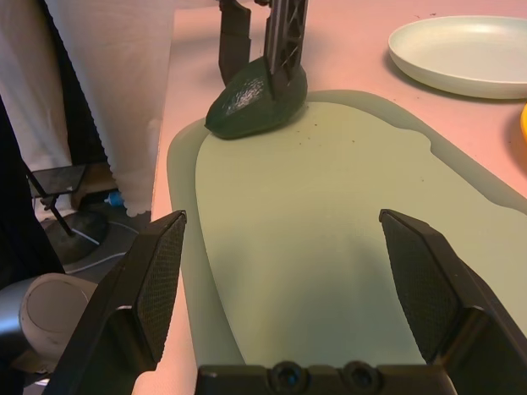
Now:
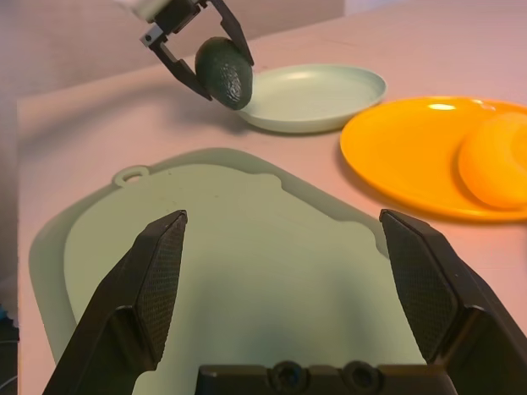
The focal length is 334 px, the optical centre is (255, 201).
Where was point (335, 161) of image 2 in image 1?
[503, 136]
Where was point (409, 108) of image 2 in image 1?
out of view
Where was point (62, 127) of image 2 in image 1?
[212, 42]
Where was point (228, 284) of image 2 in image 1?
[352, 231]
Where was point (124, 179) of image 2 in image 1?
hidden
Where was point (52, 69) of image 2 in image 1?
out of view
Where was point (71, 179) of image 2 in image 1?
[214, 92]
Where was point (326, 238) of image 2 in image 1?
[474, 217]
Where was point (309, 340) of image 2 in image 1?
hidden
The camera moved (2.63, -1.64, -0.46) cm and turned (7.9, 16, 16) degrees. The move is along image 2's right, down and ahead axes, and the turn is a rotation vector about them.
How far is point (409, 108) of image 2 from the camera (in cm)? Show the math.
Match in image 1: out of view, so can't triangulate
Depth ≈ 35.9 cm
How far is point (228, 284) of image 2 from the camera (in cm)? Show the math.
Match in image 1: (352, 231)
Lens distortion: small
With the camera's turn undone = (352, 231) rotated by (-7.9, -16, -16) degrees = (269, 261)
Shift in x = 269 − 228 = 41 px
Pixels from centre = 269 − 255 = 14 px
Depth = (focal length × move right − pixels from centre × move ahead) ÷ shift = (334 × 2.63 − 14 × (-0.46)) ÷ 41 = (878.42 − (-6.44)) ÷ 41 = 884.86 ÷ 41 = 21.6 cm
